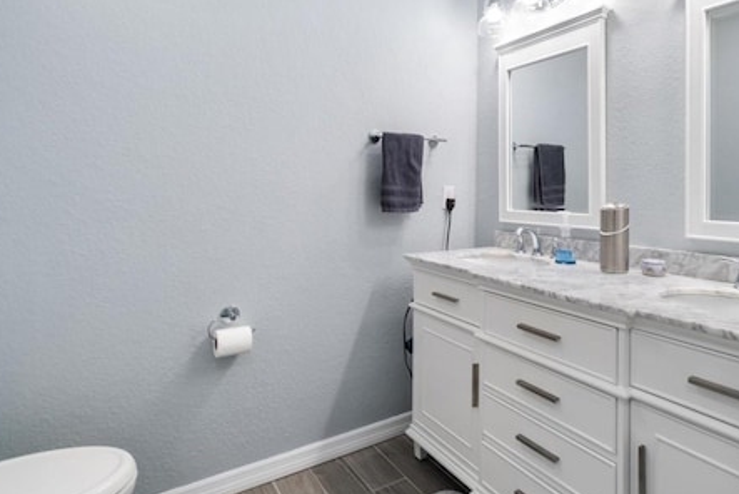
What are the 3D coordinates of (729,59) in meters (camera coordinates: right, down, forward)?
(1.16, -0.60, 1.27)

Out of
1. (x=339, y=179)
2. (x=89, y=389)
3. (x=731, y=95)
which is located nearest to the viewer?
(x=731, y=95)

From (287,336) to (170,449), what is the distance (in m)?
0.55

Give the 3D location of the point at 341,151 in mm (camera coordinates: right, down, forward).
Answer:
(-114, -429, 2004)

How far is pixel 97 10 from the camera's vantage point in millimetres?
1571

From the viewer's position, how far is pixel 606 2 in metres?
1.60

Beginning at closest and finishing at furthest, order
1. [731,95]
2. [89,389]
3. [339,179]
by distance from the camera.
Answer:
[731,95]
[89,389]
[339,179]

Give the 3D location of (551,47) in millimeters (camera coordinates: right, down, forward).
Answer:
(805, -882, 1850)

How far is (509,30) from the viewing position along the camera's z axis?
2070 mm

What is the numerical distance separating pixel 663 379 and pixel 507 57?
1.65 meters

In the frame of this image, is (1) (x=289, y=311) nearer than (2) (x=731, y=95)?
No

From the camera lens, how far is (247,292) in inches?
74.9

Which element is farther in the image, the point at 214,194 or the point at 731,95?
the point at 214,194

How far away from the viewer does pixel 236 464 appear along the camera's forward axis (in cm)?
196

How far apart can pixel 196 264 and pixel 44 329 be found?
0.47 metres

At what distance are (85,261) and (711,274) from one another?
6.70ft

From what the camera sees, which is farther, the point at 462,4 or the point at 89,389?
the point at 462,4

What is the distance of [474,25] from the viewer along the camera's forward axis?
7.48 feet

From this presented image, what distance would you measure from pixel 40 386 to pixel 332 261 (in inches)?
40.7

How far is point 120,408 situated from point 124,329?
0.27 meters

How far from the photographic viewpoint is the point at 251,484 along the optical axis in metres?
1.98

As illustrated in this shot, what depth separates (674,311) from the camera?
100cm

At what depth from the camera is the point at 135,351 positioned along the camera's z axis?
1.76 meters
